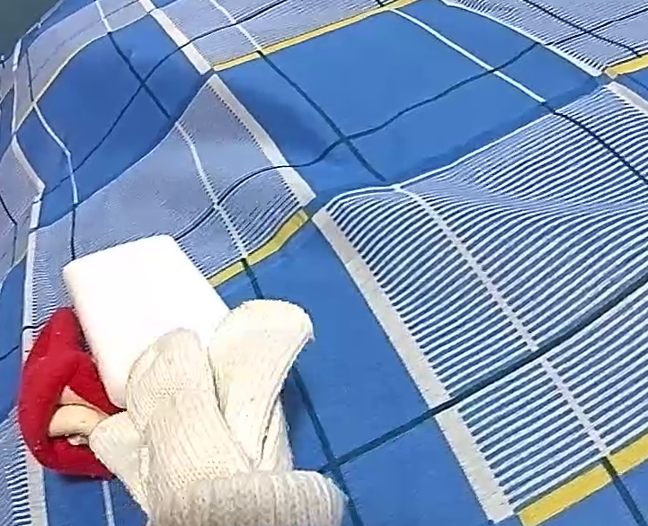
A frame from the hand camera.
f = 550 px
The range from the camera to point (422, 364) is 19.4 cm.
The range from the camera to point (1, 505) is 21.7 cm.
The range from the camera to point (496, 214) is 22.4 cm.
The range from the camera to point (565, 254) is 20.0 cm.
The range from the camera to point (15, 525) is 20.6 cm.
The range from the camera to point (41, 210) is 39.2 cm.
